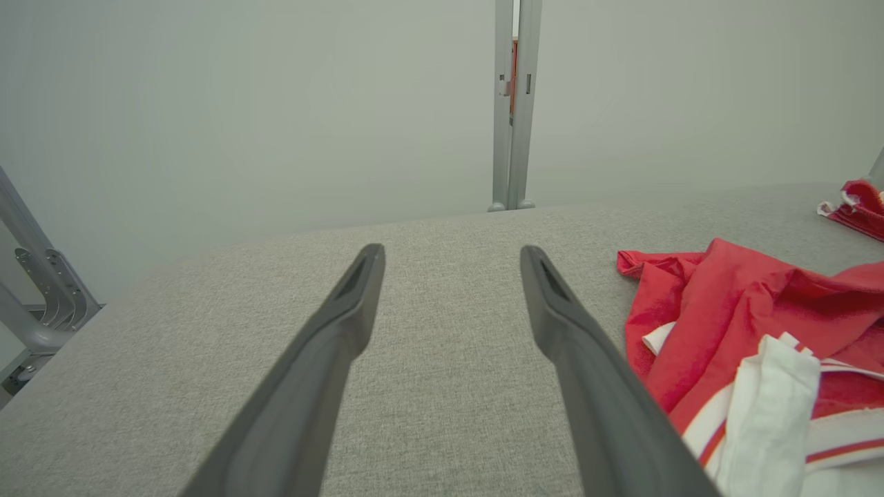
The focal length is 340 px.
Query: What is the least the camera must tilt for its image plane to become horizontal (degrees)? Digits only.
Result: 57
